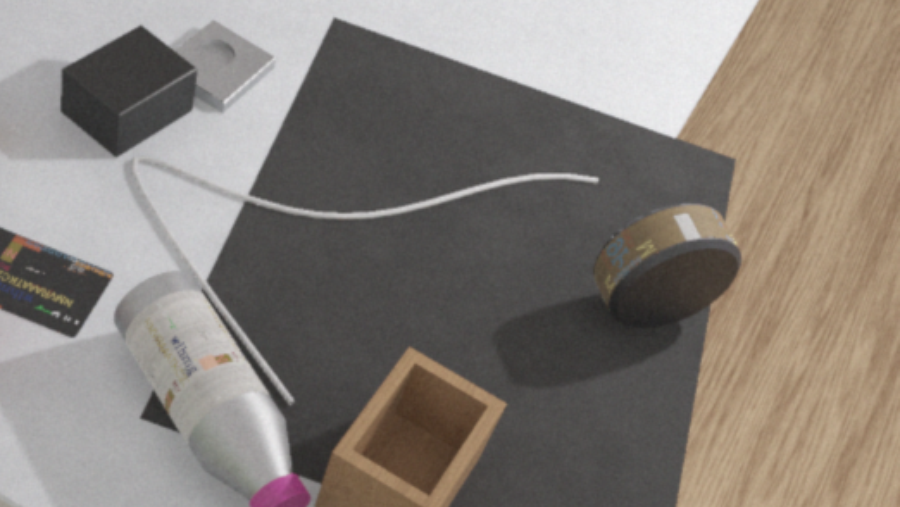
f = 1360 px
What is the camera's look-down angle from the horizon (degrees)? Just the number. 47
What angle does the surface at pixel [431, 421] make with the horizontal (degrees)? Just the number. 89
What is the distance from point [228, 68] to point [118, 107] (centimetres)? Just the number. 10.8
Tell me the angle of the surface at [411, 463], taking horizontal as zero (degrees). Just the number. 0
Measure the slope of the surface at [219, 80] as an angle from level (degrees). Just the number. 0
